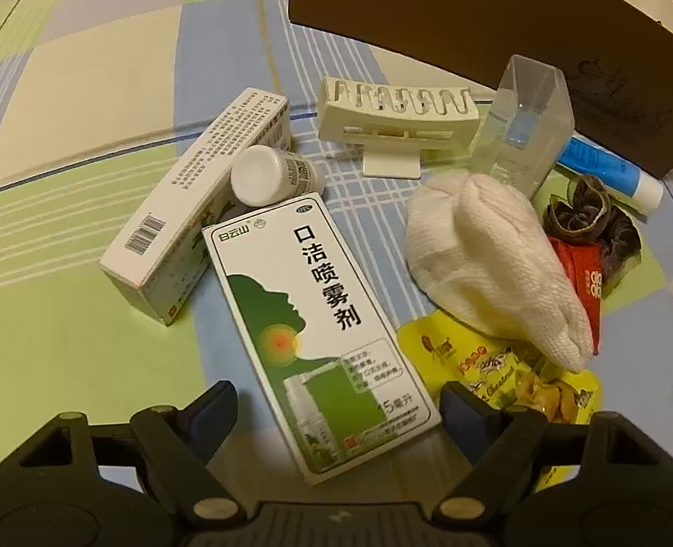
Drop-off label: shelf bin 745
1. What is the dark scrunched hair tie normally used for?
It is used to hold hair together, such as in a ponytail.
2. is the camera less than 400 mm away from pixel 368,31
Yes.
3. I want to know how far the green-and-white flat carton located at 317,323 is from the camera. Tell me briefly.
Estimated at 132 mm.
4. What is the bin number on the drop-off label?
745
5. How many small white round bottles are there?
One
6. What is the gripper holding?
Nothing
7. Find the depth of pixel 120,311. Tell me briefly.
About 158 mm.
